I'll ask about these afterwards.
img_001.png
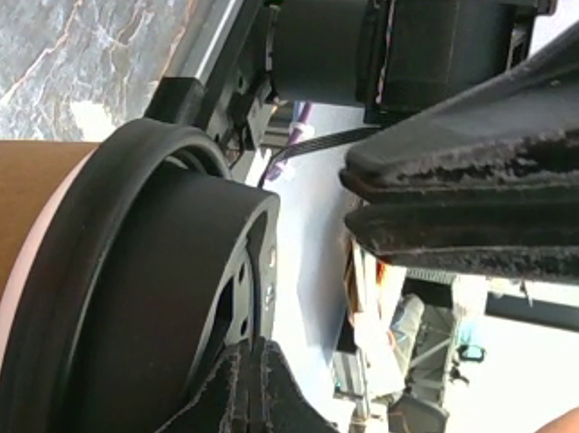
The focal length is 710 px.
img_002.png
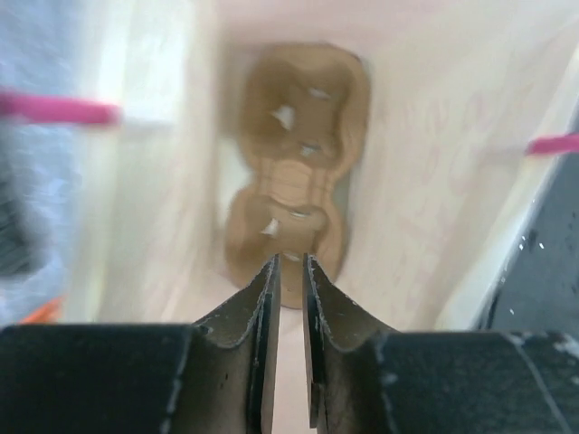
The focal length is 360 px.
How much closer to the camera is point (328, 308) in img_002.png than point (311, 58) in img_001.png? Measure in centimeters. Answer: 30.3
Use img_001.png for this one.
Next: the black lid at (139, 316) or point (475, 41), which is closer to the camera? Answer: black lid at (139, 316)
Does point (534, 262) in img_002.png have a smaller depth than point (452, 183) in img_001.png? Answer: no
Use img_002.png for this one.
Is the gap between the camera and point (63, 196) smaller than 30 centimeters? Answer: no
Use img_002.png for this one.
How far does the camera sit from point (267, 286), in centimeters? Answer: 10.6
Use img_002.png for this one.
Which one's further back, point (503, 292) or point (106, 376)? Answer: point (503, 292)
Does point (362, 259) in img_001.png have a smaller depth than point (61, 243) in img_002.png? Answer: no
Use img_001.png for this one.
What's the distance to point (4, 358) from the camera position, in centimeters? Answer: 9.2
